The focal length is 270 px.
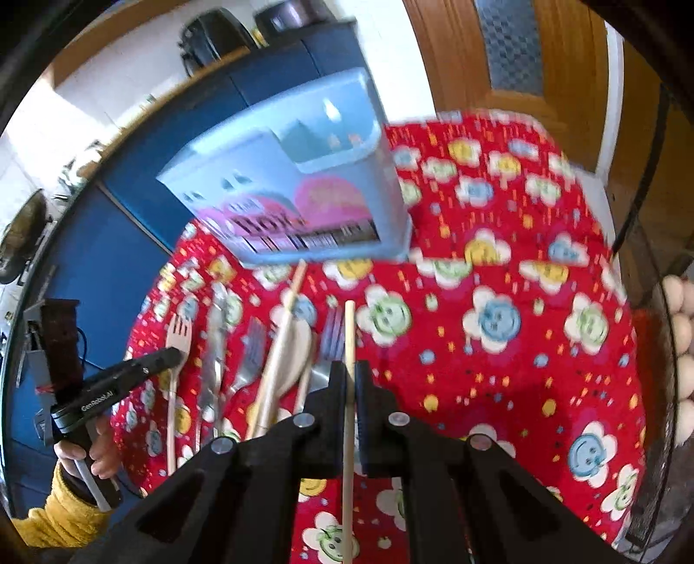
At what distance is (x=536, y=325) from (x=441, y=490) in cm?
14.1

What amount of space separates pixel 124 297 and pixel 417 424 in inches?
28.87

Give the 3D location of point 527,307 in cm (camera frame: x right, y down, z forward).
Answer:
(11.8, 0.4, 14.6)

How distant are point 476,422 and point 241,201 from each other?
21.6 centimetres

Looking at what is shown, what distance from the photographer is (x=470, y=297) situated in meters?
0.163

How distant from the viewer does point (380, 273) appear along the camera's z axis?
0.195 m

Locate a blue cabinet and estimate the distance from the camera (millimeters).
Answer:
(130,243), 484 millimeters

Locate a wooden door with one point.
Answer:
(542,65)

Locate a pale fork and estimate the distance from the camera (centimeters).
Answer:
[178, 343], 22.7 centimeters

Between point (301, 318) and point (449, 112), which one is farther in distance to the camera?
point (449, 112)

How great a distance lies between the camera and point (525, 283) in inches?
5.91

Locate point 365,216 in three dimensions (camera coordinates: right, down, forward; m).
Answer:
(0.012, -0.059, 0.177)

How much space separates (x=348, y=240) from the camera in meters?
0.201

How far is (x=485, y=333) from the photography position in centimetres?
15.3

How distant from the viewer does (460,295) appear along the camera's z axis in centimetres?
16.6

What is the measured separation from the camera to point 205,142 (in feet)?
0.642

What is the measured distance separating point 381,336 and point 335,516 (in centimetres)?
12.7

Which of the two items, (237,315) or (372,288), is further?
(237,315)

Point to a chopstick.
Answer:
[349,330]

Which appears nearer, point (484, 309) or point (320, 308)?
point (484, 309)

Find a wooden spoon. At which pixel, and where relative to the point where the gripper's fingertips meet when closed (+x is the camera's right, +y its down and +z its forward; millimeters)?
(293,347), offset (-42, -2, 64)

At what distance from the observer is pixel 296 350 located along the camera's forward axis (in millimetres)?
191
